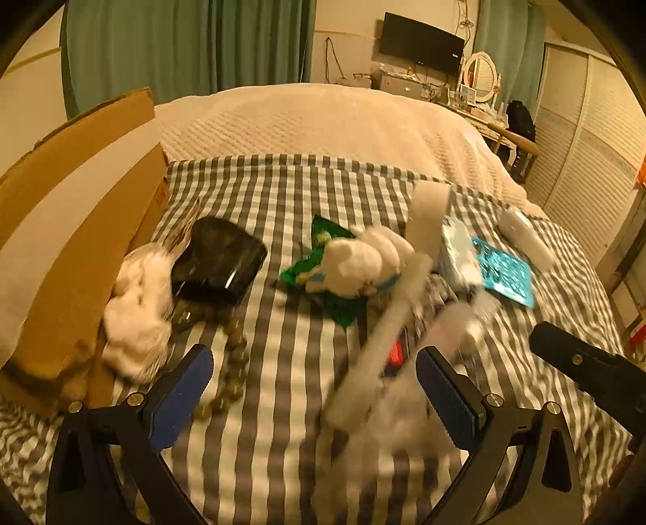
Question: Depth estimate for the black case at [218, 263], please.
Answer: Around 14.5 cm.

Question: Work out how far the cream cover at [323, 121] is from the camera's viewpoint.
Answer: 33.4 cm.

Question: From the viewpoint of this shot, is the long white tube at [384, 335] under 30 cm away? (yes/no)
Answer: Yes

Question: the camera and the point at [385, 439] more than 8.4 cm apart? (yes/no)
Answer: Yes

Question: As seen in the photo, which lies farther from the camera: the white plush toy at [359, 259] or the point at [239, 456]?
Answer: The white plush toy at [359, 259] is further.

